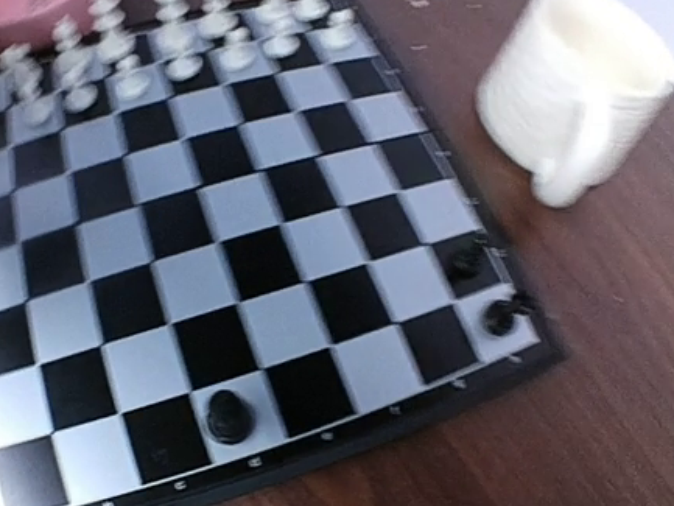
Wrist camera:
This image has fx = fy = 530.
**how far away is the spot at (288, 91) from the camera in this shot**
0.289 m

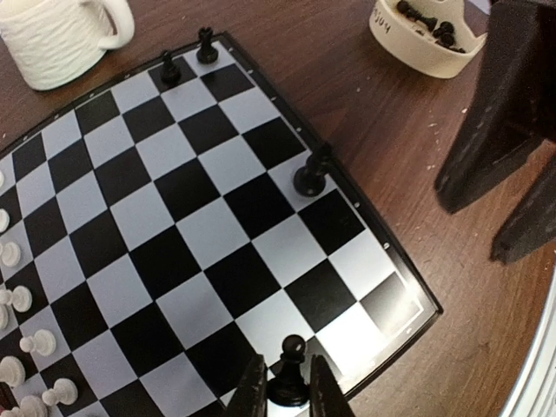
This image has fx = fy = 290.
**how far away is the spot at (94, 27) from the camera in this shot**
0.178 m

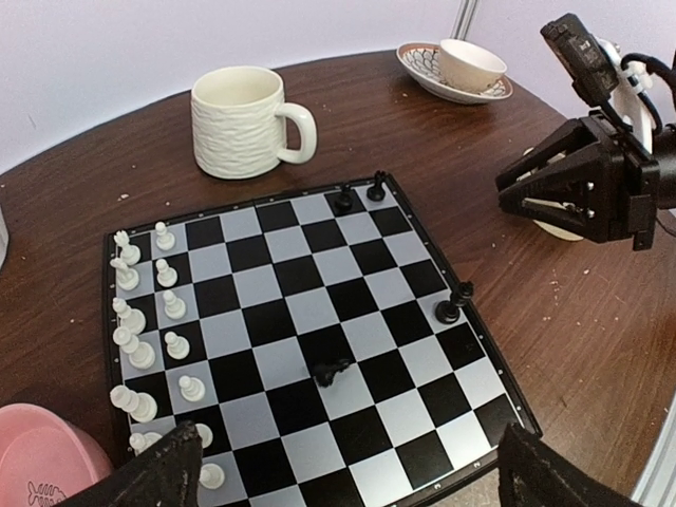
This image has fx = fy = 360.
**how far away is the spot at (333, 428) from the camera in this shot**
0.207 m

